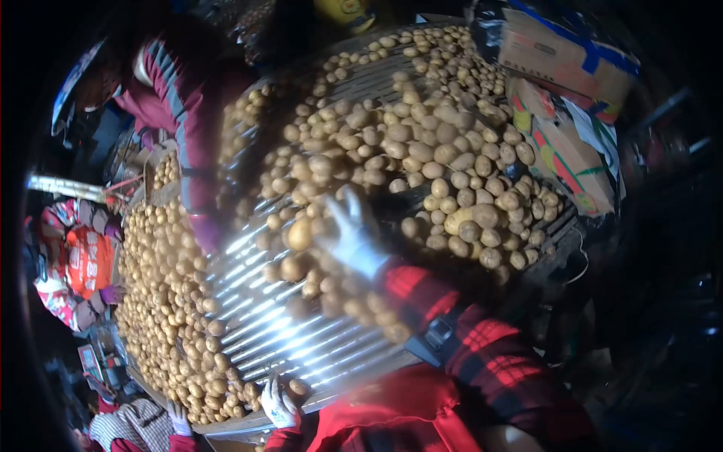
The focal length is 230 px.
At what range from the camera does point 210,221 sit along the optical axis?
0.55 m

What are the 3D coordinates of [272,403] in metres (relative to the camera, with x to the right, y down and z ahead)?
(-0.253, 0.372, 0.434)

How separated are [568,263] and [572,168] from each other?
3.585 ft

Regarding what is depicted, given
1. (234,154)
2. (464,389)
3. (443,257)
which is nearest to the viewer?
(464,389)

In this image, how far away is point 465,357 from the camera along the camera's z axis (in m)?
0.27

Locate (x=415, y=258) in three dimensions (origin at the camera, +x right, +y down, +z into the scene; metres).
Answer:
(0.083, 0.016, 0.485)

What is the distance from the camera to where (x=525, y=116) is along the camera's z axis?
0.40 metres

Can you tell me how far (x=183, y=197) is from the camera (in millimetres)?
387

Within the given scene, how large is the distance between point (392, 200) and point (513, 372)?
0.44m

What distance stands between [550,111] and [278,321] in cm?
83.4

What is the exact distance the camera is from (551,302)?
1092 millimetres

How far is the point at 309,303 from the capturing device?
535 millimetres

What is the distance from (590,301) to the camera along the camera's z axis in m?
1.12

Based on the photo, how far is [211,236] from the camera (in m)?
0.55

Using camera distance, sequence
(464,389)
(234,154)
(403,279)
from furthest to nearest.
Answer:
1. (234,154)
2. (403,279)
3. (464,389)

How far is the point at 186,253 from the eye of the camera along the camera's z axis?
520 millimetres

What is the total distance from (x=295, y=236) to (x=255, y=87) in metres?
0.59

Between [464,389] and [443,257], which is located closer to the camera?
[464,389]

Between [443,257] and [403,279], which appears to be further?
[443,257]

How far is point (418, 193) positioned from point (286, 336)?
481 mm

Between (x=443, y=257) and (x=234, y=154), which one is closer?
(x=443, y=257)

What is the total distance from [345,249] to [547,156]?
527mm

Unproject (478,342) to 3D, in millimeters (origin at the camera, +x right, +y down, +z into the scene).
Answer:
(134, 120, 270)
